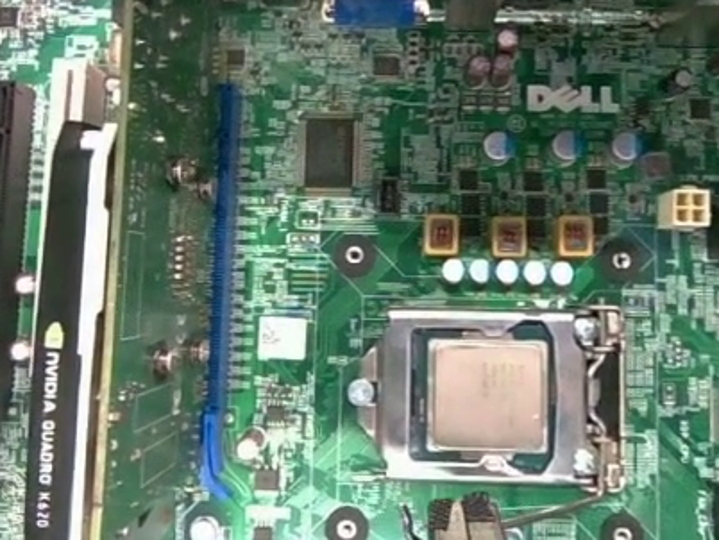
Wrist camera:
(1) The cpu would vanish from the frame earliest under a pan in which direction, left or right?
Solution: left
(2) Drawing a vertical line through the cpu, how many of the black graphics card at pixel (70,354) and the cpu lie strictly to its left in the picture: one or none?
Solution: one
(3) If someone said the black graphics card at pixel (70,354) is farther from the camera than the cpu, would they be wrong or right?
Solution: wrong
(4) Which vertical edge of the picture, left or right, is furthest from the black graphics card at pixel (70,354)?
Solution: right
(5) Which direction should the cpu be pushed, away from the camera or toward the camera, so it ends up the same distance from the lens as the black graphics card at pixel (70,354)?
Solution: toward the camera
